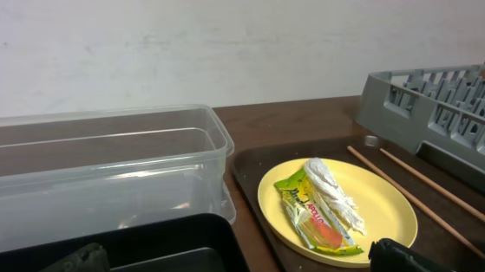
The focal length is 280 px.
measured fingertip distance to the white crumpled scrap at (x=331, y=195): 279 millimetres
